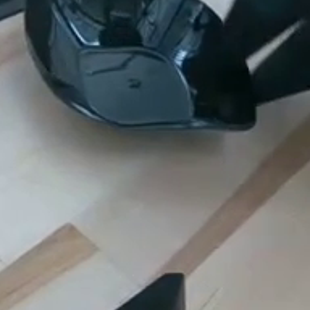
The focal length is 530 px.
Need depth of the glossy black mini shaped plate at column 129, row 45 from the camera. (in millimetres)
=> 201 mm.
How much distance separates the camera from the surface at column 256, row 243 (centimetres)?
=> 19.3 cm.
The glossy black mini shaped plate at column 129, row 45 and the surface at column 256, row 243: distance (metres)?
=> 0.087 m.
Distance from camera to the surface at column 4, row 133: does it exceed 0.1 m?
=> Yes.
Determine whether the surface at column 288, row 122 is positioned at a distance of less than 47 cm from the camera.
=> Yes.
